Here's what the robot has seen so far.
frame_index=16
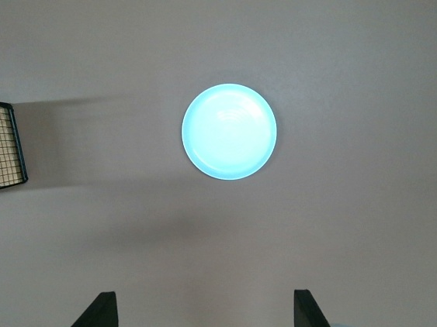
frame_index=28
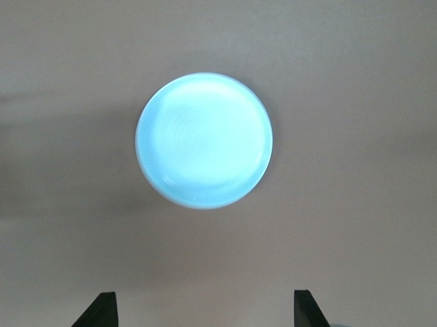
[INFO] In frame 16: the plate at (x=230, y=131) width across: 18.8 cm
